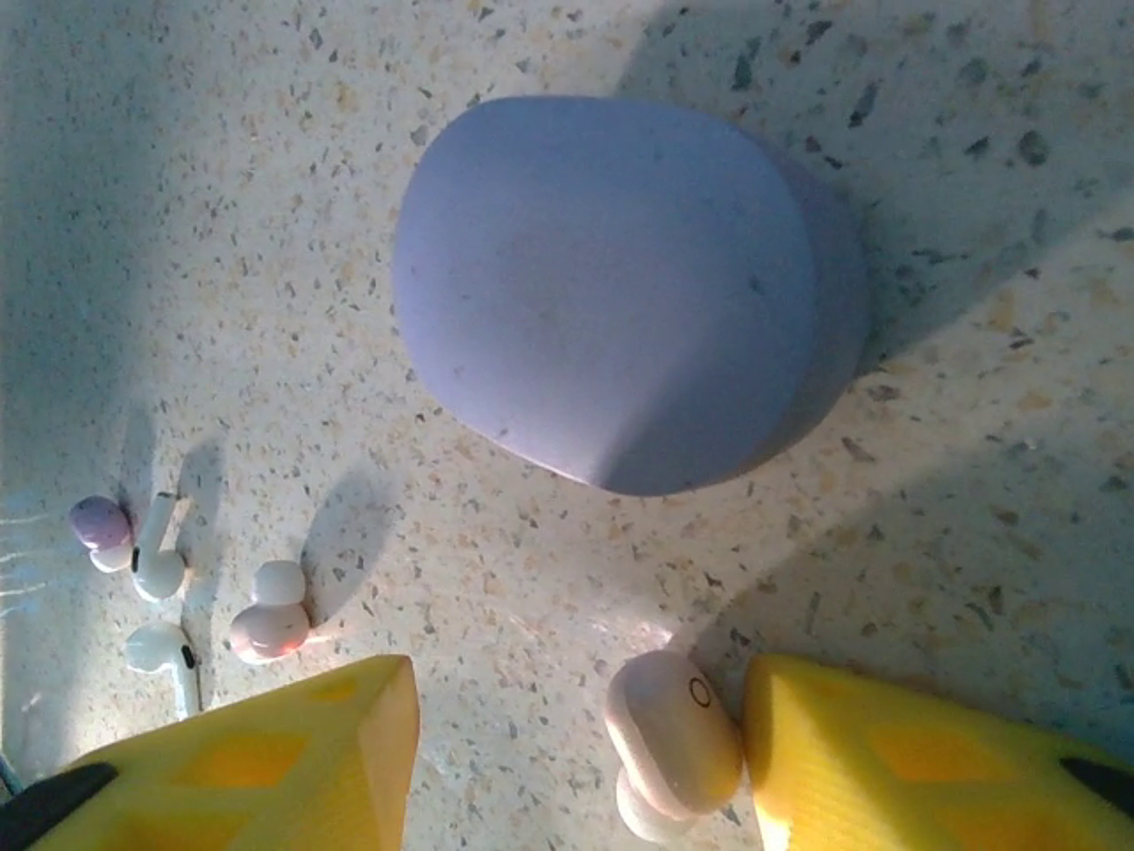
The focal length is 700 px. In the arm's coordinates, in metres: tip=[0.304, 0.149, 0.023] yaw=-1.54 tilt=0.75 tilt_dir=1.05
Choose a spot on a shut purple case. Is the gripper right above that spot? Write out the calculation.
Shut purple case: at (612, 284)
Spot straight below the gripper: (600, 678)
Gap right in the picture ~ 0.016 m
Gap up in the picture ~ 0.052 m
Picture right, in the arm's axes = (cos(yaw), sin(yaw)) = (cos(-1.54), sin(-1.54)) = (0.031, -1.000)
Picture up, in the arm's axes = (-sin(yaw), cos(yaw)) = (1.000, 0.031)
Move = gap right * picture right + gap up * picture up = 0.016 * (0.031, -1.000) + 0.052 * (1.000, 0.031) = (0.052, -0.014) m
Target = tip + move = (0.304, 0.149) + (0.052, -0.014) = (0.356, 0.135) m
Distance to move = sqrt(0.052**2 + (-0.014)**2) = 0.054 m
Lined up (within 0.02 m)? 0.054 >= 0.02, so no
